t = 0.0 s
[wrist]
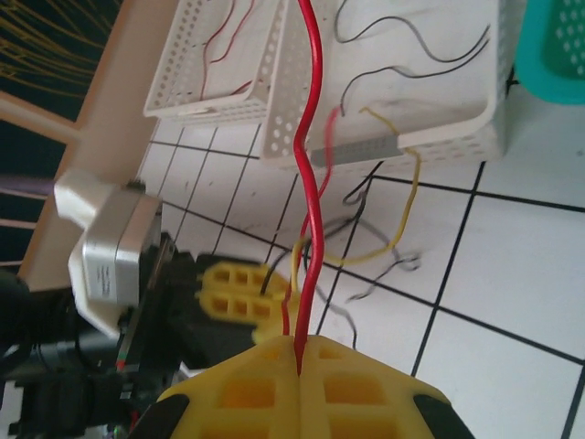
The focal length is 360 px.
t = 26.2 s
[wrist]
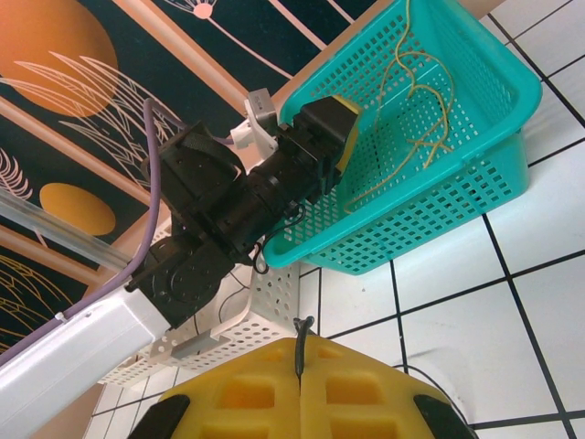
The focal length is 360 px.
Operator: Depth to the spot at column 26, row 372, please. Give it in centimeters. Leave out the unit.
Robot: 25.6
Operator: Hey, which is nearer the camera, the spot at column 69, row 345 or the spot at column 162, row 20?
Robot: spot at column 69, row 345
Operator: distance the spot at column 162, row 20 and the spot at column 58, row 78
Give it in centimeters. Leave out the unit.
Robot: 23.3
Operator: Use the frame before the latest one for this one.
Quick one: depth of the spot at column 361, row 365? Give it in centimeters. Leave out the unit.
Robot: 7.4
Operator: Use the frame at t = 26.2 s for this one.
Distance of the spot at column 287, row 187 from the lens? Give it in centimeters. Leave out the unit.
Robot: 33.9
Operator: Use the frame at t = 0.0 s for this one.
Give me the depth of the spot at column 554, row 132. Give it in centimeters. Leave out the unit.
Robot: 27.4
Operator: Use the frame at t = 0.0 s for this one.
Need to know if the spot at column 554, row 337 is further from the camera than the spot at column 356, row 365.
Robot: yes
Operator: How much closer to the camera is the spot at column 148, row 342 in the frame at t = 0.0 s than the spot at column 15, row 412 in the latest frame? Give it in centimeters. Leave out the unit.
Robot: 7.4
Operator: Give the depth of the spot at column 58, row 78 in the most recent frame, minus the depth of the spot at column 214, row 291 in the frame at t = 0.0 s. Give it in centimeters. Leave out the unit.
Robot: 42.3
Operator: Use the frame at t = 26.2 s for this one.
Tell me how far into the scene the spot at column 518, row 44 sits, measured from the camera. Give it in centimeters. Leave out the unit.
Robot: 42.1
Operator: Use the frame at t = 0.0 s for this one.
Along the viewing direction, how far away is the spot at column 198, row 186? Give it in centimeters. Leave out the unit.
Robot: 55.8
